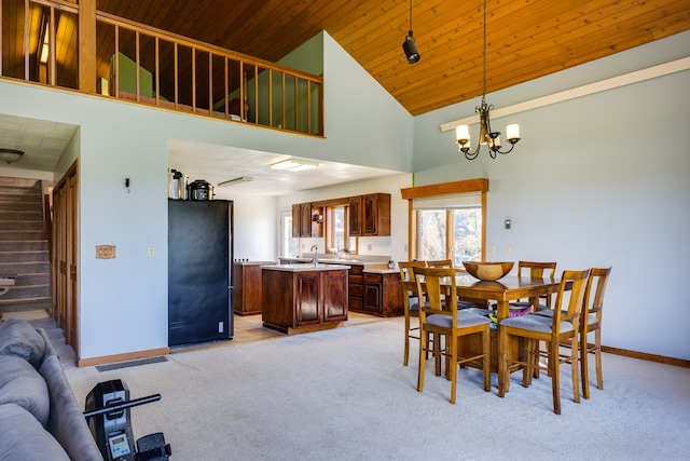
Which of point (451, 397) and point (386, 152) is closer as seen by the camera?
point (451, 397)

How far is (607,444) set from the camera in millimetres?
2545

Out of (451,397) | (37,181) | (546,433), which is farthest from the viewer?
(37,181)

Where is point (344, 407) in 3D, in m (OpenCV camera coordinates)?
(0.00, 1.30, 3.10)

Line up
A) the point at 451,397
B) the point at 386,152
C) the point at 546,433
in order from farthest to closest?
the point at 386,152 > the point at 451,397 > the point at 546,433

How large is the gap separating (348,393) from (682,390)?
9.08ft

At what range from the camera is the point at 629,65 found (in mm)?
4535

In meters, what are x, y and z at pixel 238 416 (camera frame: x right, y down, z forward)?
(-0.75, 1.31, 2.96)

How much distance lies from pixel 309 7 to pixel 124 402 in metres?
5.73

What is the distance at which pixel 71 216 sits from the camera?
183 inches

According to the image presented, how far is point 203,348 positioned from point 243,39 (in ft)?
16.6

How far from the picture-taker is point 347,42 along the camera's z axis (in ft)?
20.3

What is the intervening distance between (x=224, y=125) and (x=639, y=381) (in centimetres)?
494

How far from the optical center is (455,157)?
629 cm

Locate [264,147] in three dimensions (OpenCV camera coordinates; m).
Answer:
(-1.02, -1.05, 5.33)

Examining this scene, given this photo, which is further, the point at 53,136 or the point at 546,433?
the point at 53,136

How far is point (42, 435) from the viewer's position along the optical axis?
98 cm

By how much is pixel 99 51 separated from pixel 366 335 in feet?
24.2

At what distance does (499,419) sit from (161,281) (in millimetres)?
3572

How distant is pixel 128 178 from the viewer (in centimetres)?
436

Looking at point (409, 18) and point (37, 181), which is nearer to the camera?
point (409, 18)

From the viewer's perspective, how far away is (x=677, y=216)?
4219mm

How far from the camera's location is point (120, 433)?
57.1 inches
